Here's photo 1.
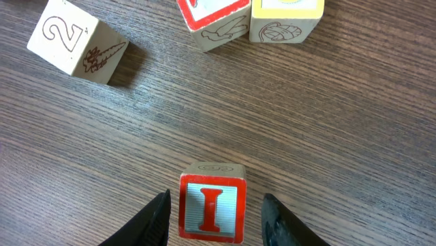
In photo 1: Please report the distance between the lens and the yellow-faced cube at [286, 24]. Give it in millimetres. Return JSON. {"answer_mm": 98}
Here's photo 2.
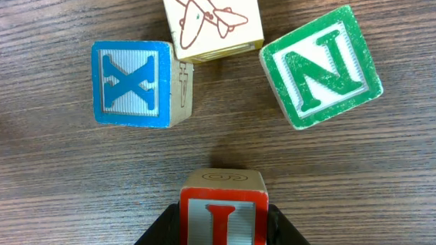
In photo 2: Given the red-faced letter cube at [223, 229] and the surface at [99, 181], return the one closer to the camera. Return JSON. {"answer": "red-faced letter cube at [223, 229]"}
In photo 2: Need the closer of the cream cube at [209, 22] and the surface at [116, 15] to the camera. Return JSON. {"answer": "cream cube at [209, 22]"}
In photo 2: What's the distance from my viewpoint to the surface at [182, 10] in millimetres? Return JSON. {"answer_mm": 81}
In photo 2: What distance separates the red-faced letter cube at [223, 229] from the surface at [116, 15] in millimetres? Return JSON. {"answer_mm": 104}
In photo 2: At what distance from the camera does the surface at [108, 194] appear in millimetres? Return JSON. {"answer_mm": 133}
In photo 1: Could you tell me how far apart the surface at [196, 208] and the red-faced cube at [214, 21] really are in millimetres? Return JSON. {"answer_mm": 79}
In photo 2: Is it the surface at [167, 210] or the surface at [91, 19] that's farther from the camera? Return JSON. {"answer": "surface at [91, 19]"}
